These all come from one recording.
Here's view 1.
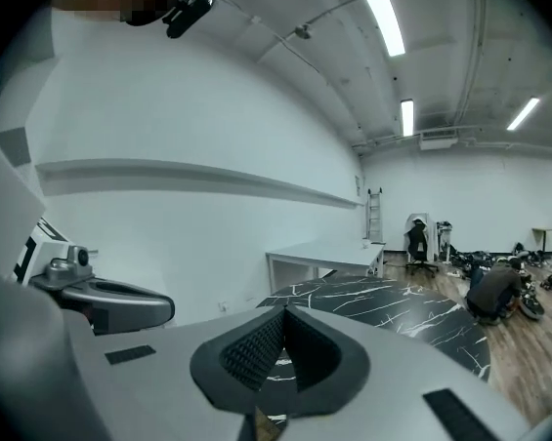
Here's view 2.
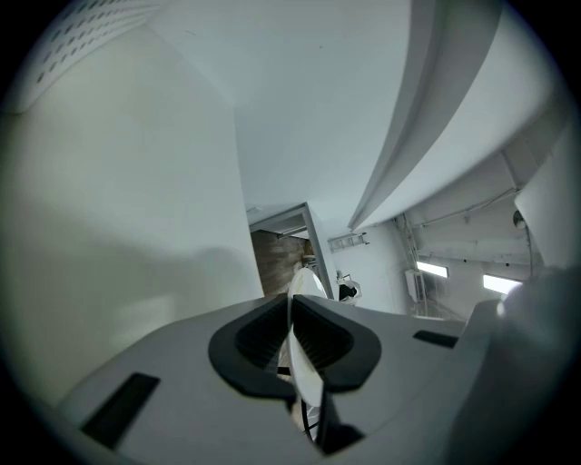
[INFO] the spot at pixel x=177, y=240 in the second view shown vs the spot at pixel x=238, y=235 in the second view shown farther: the spot at pixel x=238, y=235 in the second view shown
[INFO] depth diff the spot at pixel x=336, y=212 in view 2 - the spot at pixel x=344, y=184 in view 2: 0.84 metres
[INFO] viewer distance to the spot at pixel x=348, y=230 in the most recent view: 4.10 metres
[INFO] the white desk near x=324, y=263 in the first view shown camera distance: 1.02 metres
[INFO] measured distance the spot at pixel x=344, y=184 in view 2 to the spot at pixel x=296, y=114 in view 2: 0.76 metres
